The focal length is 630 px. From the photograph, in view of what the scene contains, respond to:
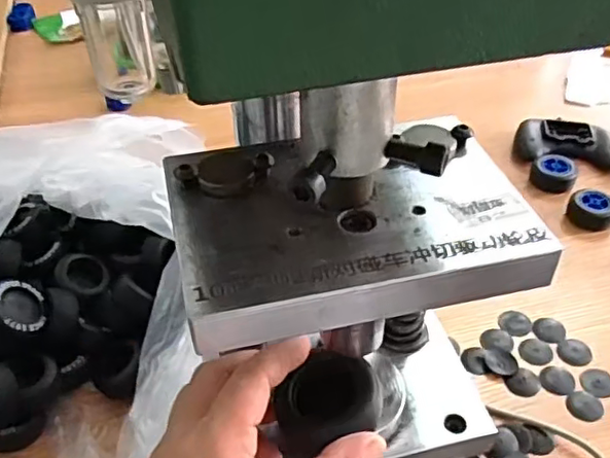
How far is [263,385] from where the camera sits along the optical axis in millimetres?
263

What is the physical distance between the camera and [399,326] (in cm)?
36.0

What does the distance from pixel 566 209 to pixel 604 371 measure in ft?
0.76

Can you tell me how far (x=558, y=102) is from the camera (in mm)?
939

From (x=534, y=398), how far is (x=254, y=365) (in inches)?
13.82

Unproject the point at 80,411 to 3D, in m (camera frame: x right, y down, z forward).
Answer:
(-0.182, 0.149, 0.502)

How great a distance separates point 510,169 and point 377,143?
63.0 cm

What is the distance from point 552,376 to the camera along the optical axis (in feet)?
1.78

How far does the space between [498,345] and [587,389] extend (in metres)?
0.08

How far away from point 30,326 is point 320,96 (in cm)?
37.1

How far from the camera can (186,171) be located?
257mm

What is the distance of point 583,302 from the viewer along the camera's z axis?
0.62m

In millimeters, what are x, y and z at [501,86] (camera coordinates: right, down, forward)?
(317, -225, 1023)

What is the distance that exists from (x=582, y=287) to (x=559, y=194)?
0.524 ft

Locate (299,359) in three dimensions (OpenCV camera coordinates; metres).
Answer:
(-0.002, 0.062, 0.291)

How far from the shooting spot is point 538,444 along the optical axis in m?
0.49

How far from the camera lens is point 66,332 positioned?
0.51 meters

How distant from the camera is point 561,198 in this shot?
0.75 m
